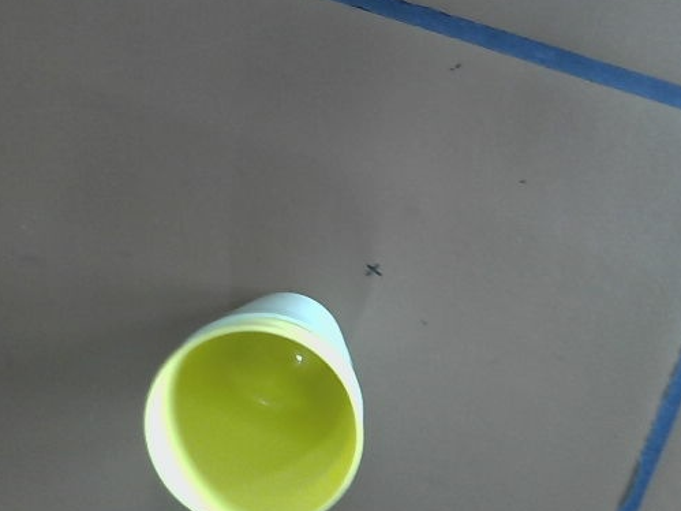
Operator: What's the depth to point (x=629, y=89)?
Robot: 29.8 cm
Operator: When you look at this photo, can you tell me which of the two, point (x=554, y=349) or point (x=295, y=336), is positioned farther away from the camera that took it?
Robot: Point (x=554, y=349)
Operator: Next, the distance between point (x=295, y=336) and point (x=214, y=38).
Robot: 15.4 cm
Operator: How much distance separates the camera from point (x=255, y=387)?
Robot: 31.9 cm
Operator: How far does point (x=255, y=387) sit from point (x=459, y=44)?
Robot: 19.5 cm
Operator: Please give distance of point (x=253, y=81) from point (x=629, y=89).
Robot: 18.1 cm
